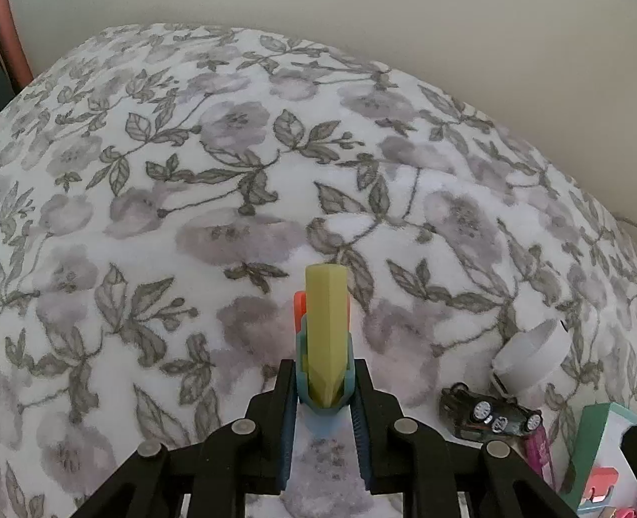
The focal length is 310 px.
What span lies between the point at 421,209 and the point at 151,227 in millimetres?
193

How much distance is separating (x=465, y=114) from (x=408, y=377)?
283mm

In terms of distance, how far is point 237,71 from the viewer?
0.915 ft

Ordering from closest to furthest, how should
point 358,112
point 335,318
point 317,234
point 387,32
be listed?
point 335,318
point 317,234
point 358,112
point 387,32

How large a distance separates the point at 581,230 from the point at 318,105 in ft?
0.984

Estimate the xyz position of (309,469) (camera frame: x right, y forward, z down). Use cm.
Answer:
(-0.5, 13.8, 11.3)

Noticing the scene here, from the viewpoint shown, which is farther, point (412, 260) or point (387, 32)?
point (387, 32)

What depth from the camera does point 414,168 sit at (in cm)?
23.2

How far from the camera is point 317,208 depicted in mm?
209

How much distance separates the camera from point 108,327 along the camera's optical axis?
156 mm

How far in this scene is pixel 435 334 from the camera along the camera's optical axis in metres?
0.178

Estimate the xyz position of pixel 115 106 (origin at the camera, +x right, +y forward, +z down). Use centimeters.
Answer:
(-21.6, 24.9, -17.1)

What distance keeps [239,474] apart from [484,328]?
18.2 centimetres

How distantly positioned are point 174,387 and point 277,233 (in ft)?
0.360

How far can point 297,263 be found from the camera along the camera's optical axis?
187 mm

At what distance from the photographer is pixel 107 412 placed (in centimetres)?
13.4

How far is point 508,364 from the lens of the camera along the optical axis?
0.151 m

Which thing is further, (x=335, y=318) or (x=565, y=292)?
(x=565, y=292)

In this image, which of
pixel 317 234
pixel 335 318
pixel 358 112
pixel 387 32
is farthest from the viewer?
pixel 387 32

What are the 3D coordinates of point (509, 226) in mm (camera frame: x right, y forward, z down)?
(158, 220, -31)

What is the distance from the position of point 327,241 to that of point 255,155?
0.306ft

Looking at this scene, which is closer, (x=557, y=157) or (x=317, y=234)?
(x=317, y=234)

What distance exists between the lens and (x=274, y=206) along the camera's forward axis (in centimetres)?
20.6
